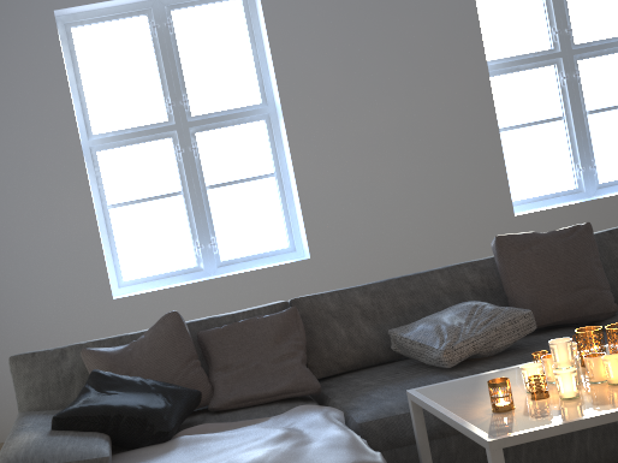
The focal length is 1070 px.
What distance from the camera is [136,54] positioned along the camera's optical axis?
21.2 feet

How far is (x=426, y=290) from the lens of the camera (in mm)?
4199

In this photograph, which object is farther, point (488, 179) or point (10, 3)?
point (488, 179)

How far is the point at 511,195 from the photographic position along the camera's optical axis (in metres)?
6.92

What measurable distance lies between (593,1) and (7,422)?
14.8ft

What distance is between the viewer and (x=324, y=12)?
6.42 m

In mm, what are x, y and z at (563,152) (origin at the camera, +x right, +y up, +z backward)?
(1639, 511, -6980)

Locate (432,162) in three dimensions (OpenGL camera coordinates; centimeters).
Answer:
(75, 42, -656)

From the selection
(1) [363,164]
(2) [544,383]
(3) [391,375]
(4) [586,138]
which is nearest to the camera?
(2) [544,383]

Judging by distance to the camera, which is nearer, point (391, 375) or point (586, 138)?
point (391, 375)

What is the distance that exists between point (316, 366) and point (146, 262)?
2652 mm

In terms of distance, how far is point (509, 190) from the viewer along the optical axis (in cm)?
665

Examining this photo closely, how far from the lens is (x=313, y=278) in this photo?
6.44 metres

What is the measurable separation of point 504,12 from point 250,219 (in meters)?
2.10

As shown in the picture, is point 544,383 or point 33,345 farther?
point 33,345

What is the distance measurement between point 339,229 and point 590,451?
3181mm

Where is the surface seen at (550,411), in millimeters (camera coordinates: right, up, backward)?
(604, -453, -2695)

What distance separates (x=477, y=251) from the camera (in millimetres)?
6629

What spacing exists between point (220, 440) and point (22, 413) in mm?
922

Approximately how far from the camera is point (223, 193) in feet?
21.6

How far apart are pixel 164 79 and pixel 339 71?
1067 millimetres

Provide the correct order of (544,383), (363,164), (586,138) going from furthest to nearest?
(586,138), (363,164), (544,383)

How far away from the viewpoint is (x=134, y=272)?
21.3ft
